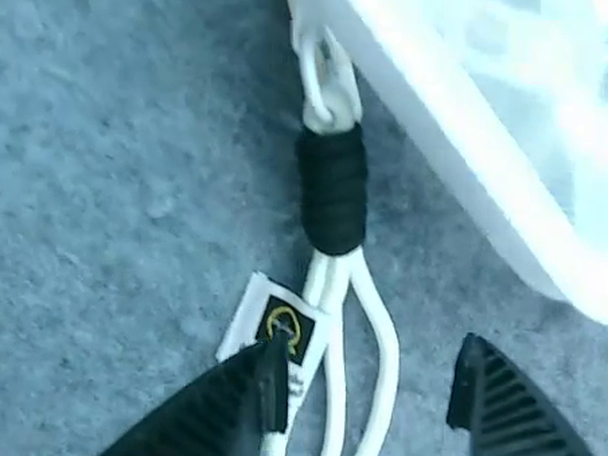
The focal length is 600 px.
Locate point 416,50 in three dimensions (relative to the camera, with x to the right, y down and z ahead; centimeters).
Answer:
(2.2, -3.5, 11.9)

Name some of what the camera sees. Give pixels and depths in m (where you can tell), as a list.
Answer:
- small tag (275, 323)
- black bead (331, 188): 0.152 m

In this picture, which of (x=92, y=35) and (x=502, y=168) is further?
(x=92, y=35)

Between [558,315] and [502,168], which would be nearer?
[502,168]

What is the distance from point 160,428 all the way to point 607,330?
14.0 centimetres

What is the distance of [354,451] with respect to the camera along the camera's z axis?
0.18 m

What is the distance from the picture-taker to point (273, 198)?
16.9cm

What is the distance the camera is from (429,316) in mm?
176

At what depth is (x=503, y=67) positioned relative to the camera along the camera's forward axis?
159mm

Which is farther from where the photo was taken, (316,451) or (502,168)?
(316,451)

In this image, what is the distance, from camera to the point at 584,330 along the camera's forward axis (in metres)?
0.18

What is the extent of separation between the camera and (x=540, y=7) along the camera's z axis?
6.20 inches

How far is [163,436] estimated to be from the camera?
9.4 cm

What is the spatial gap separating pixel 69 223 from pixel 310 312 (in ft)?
0.23

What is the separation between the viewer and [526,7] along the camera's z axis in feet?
0.52

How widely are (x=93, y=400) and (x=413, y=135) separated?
119 millimetres

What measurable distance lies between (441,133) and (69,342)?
0.12 metres

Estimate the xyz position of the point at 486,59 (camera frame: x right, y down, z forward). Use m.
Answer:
(0.048, -0.044, 0.159)
